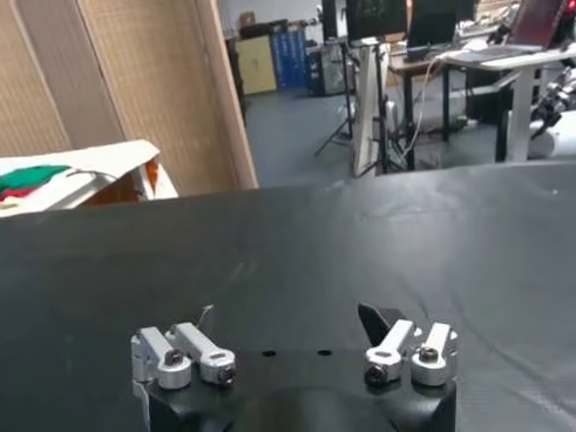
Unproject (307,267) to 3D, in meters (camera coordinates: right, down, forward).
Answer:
(0.021, 0.055, 0.419)

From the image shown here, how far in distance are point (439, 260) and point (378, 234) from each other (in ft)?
0.269

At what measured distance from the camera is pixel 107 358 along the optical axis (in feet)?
1.117

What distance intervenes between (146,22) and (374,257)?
1798mm

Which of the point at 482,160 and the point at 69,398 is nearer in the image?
the point at 69,398

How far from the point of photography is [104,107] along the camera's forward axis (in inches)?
72.89

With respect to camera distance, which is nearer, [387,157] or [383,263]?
[383,263]

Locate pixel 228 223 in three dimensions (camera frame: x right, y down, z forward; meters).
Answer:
(-0.086, 0.011, 0.552)

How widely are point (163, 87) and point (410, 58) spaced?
1418 millimetres

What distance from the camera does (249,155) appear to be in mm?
1614

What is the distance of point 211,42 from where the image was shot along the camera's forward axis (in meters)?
1.651

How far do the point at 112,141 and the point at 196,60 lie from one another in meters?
0.599

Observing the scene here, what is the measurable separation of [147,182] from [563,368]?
127.2 centimetres

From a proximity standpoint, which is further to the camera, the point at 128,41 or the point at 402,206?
the point at 128,41

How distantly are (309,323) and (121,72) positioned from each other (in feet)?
5.974

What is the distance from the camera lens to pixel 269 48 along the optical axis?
607.3 cm

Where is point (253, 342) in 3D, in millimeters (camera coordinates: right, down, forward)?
(-30, 109, 331)

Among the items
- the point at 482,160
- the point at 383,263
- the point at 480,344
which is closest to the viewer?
the point at 480,344

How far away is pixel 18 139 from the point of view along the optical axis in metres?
2.098

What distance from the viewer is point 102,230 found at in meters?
0.609

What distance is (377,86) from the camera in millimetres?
2223

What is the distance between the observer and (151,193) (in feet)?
4.407

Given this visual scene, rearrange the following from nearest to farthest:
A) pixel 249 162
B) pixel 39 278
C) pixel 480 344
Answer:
pixel 480 344, pixel 39 278, pixel 249 162
